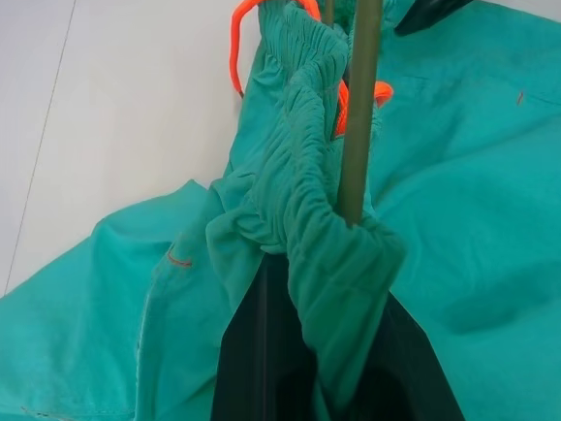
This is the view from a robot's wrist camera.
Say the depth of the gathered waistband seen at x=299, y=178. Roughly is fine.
7 centimetres

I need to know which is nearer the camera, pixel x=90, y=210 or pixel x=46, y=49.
pixel x=90, y=210

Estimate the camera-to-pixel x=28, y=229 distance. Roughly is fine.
23 centimetres

